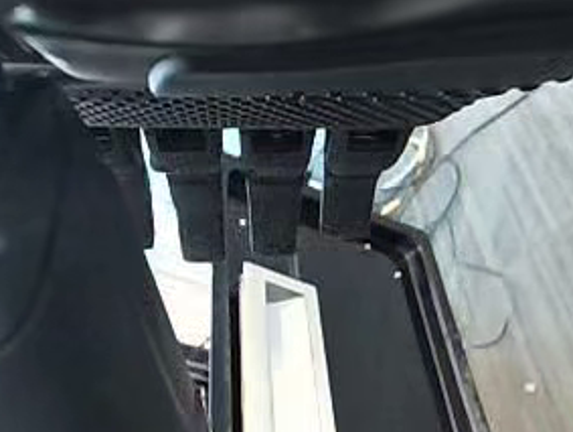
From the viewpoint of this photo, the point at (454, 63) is 0.069 m away.
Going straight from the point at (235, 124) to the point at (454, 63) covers 0.041 m.
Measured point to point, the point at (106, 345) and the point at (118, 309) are 0.004 m apart.
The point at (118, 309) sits 0.068 m from the camera.
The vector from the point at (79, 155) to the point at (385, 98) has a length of 0.045 m.
